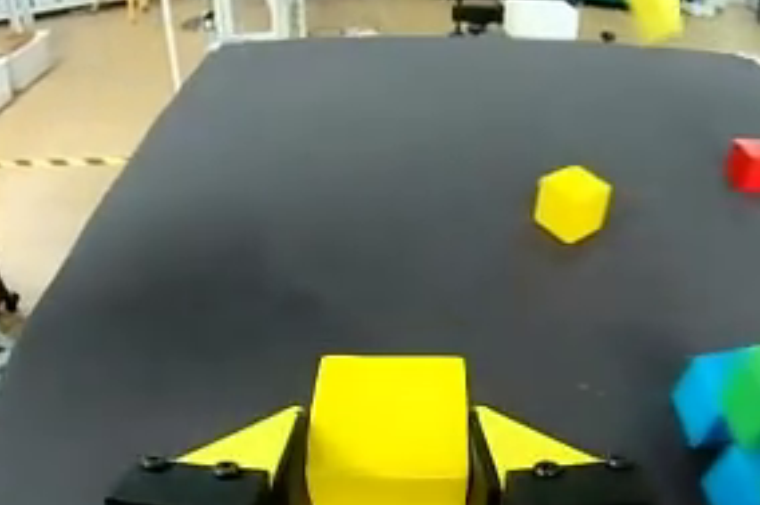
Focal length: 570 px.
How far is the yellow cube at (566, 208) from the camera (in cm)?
34.2
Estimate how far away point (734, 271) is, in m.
0.298
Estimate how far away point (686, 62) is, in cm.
58.3
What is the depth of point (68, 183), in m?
1.809
